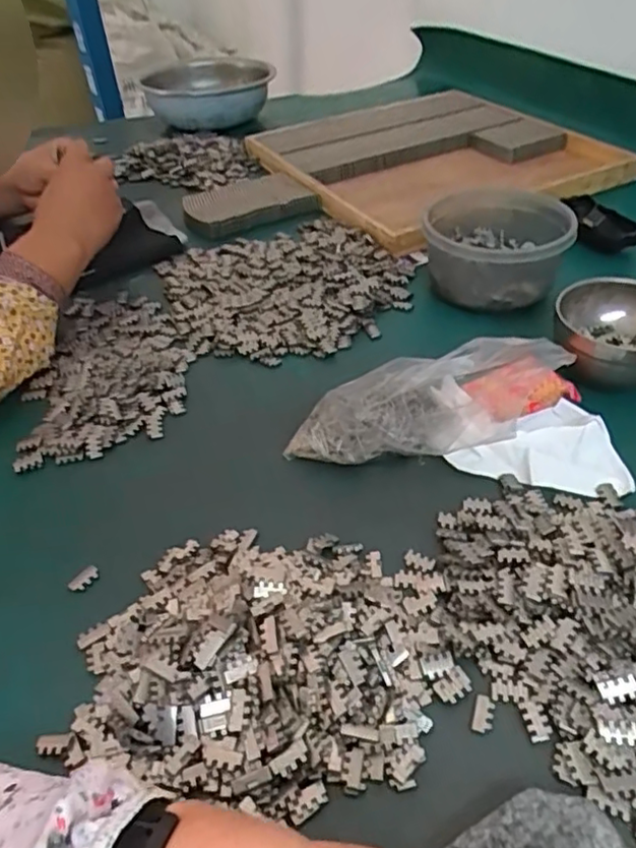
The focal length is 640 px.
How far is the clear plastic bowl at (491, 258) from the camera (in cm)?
67.4
